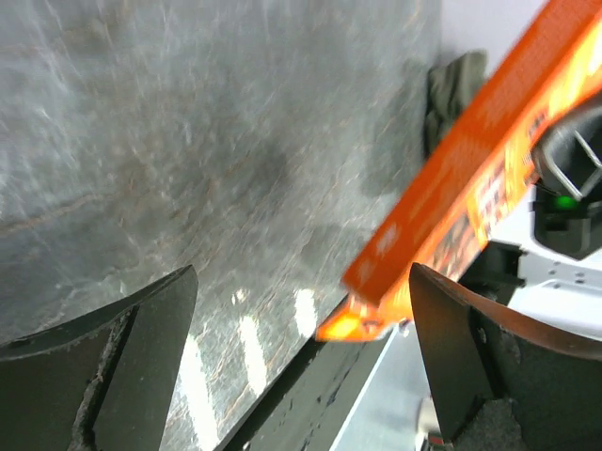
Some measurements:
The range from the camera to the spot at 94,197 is 139 mm.
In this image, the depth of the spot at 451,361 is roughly 105 mm.
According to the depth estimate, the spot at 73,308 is 136 mm from the camera.
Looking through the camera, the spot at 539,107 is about 157 mm away.
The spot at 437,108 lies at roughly 595 mm from the camera.
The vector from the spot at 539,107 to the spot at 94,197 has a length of 187 mm.
